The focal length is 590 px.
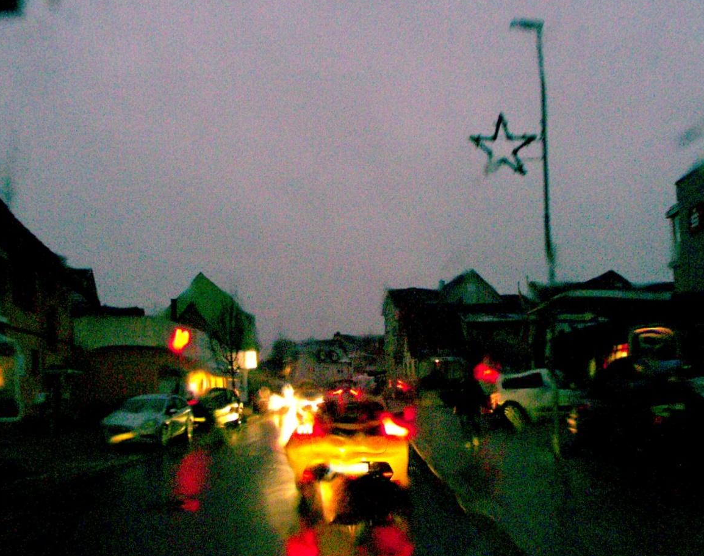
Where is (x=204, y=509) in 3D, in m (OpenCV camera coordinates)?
(-1.80, 2.78, 6.82)

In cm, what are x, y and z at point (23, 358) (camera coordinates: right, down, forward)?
(-1205, 294, 2126)

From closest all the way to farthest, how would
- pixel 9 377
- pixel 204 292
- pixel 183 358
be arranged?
pixel 9 377
pixel 183 358
pixel 204 292

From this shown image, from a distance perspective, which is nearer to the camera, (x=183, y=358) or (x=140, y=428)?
(x=140, y=428)

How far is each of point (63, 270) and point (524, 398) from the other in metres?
20.0

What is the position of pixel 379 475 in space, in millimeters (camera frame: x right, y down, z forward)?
(352, 2537, 7418)

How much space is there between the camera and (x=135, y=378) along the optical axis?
88.9 feet

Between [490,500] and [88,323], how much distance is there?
2427 cm

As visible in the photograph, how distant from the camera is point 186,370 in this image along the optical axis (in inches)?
1279

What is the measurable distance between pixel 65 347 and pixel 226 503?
22096mm

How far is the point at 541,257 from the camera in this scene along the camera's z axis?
38.3 ft

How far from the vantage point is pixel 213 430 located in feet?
72.5

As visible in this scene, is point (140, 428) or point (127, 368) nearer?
point (140, 428)

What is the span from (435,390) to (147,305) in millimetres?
21464

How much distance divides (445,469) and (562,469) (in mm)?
1949

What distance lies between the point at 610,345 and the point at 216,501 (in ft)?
26.0

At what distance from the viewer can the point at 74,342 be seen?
1055 inches

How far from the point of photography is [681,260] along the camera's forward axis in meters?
32.4

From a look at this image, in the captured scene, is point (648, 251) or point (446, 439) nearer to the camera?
point (648, 251)

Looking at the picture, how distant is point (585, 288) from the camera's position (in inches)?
994

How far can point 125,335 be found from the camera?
89.3 ft

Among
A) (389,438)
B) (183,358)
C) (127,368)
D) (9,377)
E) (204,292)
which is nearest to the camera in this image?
(389,438)

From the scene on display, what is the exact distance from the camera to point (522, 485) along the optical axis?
805 centimetres
